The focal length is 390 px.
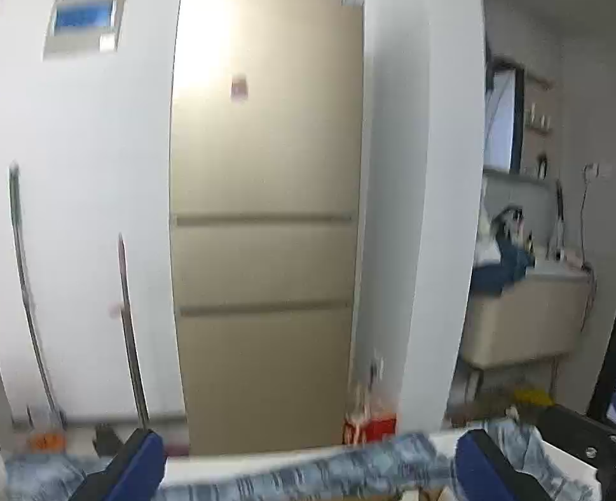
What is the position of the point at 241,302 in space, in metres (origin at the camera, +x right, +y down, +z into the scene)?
(-0.186, 0.141, 1.071)

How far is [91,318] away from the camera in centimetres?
142.9

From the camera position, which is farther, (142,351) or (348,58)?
(142,351)

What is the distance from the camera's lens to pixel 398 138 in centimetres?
141.4

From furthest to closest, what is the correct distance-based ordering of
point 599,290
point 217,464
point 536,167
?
1. point 536,167
2. point 599,290
3. point 217,464

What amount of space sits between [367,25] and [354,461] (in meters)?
1.733

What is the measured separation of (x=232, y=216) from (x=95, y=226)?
28.60 inches

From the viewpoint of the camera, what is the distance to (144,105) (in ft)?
4.466

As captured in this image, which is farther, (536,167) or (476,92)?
(536,167)

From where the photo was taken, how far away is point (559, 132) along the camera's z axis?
187.0cm

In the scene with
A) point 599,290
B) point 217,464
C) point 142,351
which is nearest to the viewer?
point 217,464

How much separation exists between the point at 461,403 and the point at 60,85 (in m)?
2.452

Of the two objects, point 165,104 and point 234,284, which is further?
point 165,104

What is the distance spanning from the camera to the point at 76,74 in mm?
1259

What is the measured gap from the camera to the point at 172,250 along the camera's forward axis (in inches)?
39.39

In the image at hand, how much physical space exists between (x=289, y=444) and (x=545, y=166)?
1.921 meters

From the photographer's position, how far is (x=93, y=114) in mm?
1312

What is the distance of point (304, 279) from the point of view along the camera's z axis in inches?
43.60

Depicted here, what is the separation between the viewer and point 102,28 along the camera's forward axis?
1248mm

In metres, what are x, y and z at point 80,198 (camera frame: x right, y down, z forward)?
(-0.887, -0.239, 1.351)

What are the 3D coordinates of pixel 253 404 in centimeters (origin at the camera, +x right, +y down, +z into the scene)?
(-17.1, 46.8, 112.7)

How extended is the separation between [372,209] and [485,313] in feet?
2.056

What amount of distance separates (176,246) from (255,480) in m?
0.735
